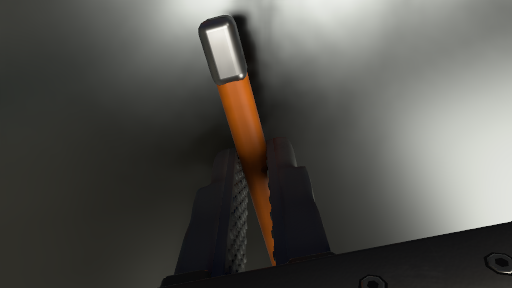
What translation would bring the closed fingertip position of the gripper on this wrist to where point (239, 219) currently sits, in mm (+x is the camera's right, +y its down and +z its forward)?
(-6, 18, -38)

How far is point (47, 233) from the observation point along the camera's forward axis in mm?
215

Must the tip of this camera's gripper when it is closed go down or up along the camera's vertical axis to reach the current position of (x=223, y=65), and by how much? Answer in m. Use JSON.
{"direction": "up", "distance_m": 0.038}

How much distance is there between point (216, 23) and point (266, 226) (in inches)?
3.70

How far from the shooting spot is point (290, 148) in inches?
5.35

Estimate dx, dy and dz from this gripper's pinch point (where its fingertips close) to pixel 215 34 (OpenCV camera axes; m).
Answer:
(-0.015, -0.047, -0.035)

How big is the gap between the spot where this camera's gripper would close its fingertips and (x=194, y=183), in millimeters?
61

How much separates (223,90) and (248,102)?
0.011 m

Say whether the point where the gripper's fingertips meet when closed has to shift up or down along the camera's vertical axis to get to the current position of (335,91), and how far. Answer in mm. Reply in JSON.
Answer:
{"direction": "up", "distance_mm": 36}

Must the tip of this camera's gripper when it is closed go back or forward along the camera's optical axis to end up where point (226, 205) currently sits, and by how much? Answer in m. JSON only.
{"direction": "back", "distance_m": 0.043}

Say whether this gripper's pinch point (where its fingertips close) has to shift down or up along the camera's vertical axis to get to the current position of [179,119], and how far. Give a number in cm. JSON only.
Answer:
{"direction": "up", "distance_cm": 2.2}

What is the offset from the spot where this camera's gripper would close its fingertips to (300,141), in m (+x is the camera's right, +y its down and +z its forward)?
(0.025, -0.010, 0.034)

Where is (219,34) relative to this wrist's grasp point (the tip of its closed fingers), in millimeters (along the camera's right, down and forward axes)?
(-13, -47, -35)

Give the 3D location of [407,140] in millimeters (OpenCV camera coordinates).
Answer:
(86, -2, 186)

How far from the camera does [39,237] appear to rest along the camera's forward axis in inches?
8.51

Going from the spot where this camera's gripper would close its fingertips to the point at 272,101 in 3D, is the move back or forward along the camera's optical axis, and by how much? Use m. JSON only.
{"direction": "forward", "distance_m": 0.023}

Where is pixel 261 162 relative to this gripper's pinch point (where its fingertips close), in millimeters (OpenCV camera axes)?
(2, 0, -10)

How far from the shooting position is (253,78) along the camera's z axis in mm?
170

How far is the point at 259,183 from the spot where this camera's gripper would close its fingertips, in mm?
11
